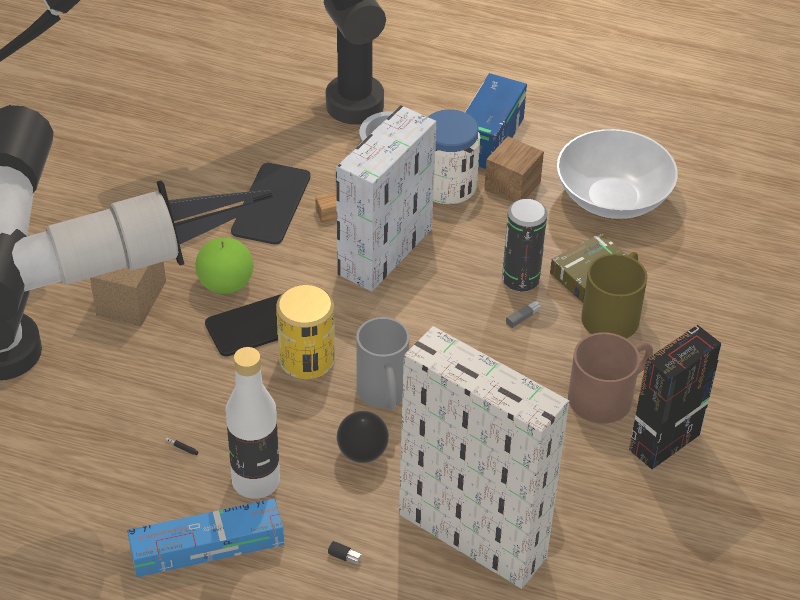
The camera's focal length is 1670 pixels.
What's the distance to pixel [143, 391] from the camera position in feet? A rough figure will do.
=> 7 ft
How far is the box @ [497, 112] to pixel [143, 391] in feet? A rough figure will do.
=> 2 ft
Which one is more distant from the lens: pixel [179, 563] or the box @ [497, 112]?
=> the box @ [497, 112]
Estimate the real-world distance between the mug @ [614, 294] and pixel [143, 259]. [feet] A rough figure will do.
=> 2 ft
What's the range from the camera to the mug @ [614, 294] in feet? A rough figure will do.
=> 7 ft
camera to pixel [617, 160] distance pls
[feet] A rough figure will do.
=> 8 ft
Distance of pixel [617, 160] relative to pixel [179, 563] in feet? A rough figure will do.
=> 3 ft
